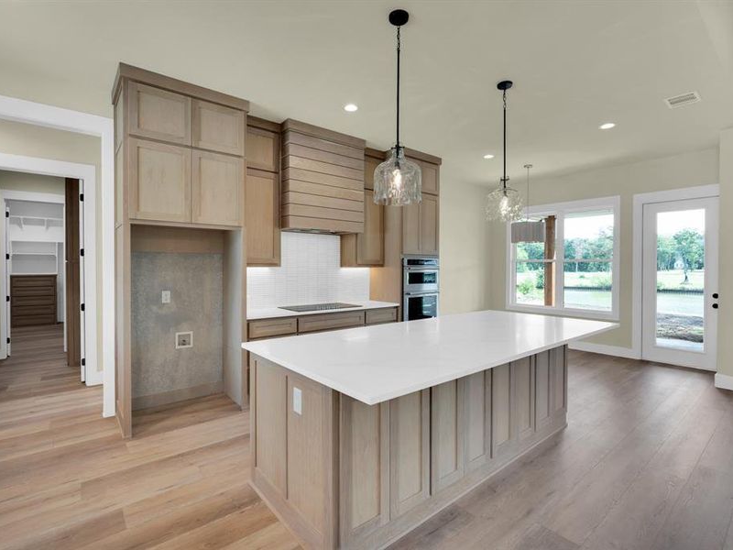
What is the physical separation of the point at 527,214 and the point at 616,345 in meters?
2.37

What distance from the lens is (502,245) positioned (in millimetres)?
6896

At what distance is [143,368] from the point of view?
341 centimetres

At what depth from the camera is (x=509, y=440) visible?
2544 millimetres

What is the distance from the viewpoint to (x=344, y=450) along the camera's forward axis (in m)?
1.63

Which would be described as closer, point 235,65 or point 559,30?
point 559,30

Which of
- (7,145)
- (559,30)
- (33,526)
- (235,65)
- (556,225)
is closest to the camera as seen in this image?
(33,526)

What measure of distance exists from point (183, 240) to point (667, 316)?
6.01 metres

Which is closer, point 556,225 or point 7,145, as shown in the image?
point 7,145

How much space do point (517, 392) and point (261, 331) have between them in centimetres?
222

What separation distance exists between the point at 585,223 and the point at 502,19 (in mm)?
4486

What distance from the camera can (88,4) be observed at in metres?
2.15

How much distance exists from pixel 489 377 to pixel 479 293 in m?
4.72

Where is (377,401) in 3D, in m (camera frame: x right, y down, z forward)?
(0.04, 0.43, 1.29)

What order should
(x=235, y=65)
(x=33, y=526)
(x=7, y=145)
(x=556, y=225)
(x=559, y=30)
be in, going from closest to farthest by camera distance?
(x=33, y=526) < (x=559, y=30) < (x=235, y=65) < (x=7, y=145) < (x=556, y=225)

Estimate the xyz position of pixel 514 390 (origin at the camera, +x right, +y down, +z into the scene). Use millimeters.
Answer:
(992, 776, 2549)

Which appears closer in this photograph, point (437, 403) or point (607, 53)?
point (437, 403)

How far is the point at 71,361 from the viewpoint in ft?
16.0

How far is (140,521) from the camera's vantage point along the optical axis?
1.97 metres

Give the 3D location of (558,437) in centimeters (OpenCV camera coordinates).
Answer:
(149, 126, 295)

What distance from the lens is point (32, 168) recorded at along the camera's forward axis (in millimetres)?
3818

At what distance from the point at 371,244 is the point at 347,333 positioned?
2.32 meters

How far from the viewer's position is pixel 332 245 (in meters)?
4.69
